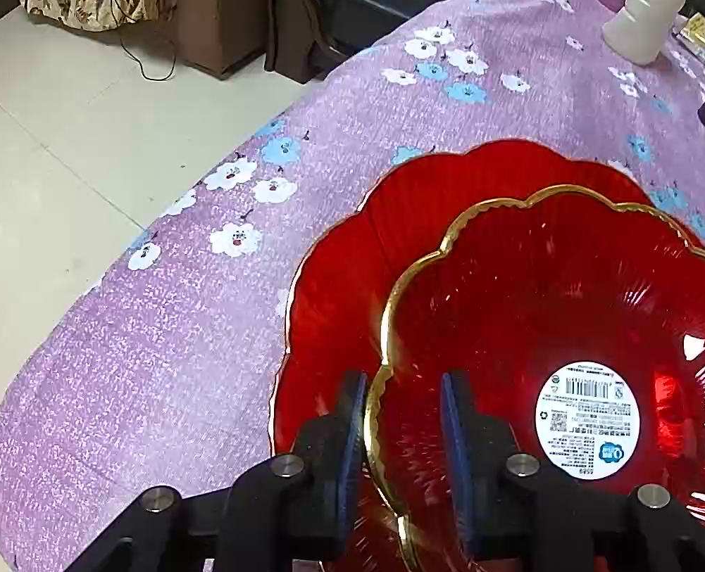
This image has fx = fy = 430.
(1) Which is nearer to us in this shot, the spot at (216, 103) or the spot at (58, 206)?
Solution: the spot at (58, 206)
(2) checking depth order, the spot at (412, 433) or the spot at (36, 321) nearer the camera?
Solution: the spot at (412, 433)
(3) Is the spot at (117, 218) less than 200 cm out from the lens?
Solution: yes
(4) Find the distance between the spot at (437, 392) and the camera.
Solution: 13.1 cm
